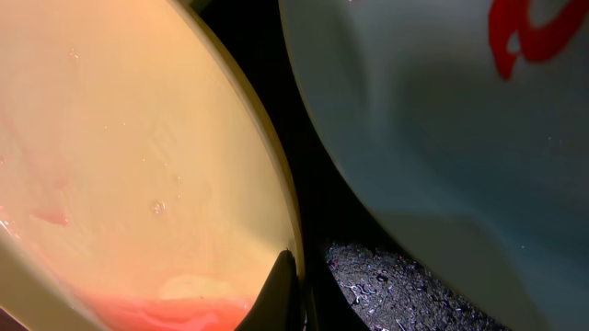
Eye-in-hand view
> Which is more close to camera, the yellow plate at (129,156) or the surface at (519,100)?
the surface at (519,100)
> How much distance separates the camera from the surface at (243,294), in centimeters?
12.3 cm
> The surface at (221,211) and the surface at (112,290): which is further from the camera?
the surface at (112,290)
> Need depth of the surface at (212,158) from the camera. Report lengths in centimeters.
11.1 cm
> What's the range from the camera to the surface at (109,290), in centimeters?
15.5 cm
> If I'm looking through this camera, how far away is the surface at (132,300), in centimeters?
15.1 cm
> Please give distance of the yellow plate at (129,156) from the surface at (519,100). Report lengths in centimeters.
13.6 cm
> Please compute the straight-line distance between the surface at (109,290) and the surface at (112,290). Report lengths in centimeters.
0.2 cm
